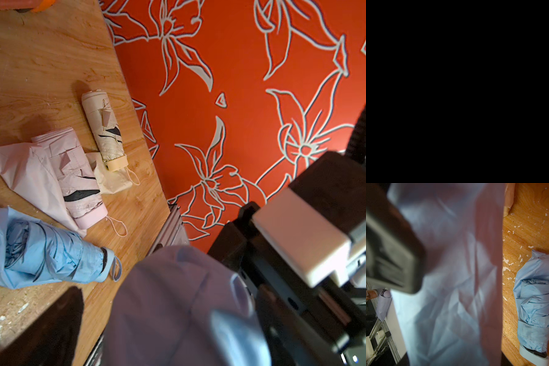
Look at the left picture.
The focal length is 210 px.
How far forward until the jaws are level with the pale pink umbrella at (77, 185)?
That'd be 23.1cm.
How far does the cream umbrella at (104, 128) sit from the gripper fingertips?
It measures 38.9cm.
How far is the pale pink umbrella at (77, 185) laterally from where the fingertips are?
Just about 14.7cm to the left.
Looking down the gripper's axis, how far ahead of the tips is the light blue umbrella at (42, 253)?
Approx. 12.3cm.
